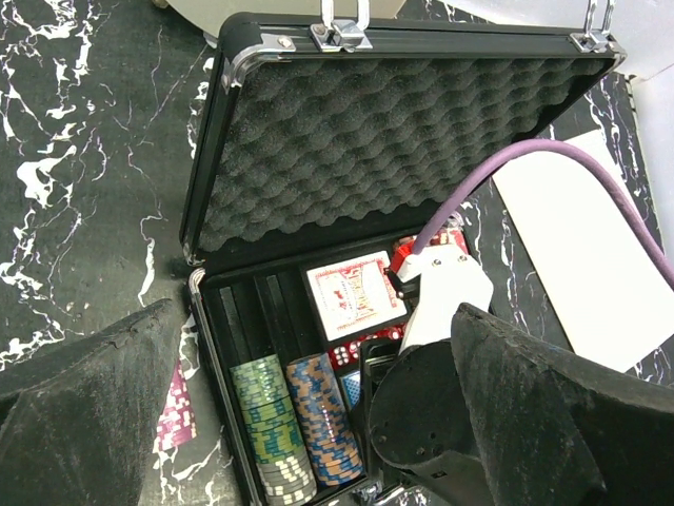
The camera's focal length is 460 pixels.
range to the spot at pixel [193, 429] (cm):
32.6
the spot at pixel [261, 49] z distance from camera (cm):
18.7
nearer of the spot at pixel [159, 344] and the spot at pixel [547, 231]:
spot at pixel [159, 344]
est. distance the spot at pixel [134, 130] to the spot at pixel [547, 231] (cm):
50.6
